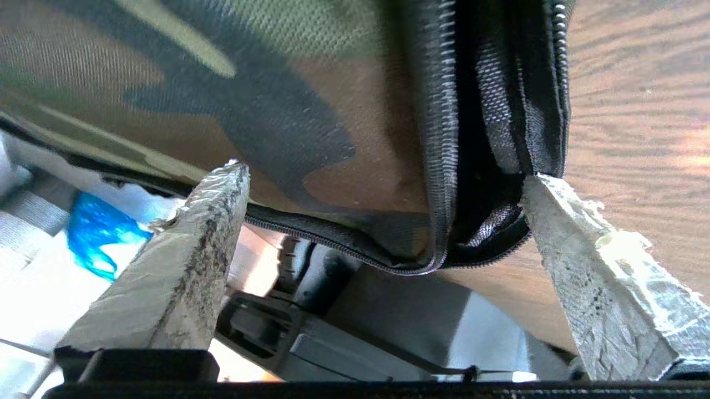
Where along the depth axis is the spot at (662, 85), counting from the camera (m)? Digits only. 0.21
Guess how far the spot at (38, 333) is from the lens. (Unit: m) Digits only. 1.44
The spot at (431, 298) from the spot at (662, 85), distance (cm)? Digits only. 36
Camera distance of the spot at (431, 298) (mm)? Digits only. 496
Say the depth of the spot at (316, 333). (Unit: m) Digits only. 0.44
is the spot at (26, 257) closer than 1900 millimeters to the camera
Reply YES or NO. YES
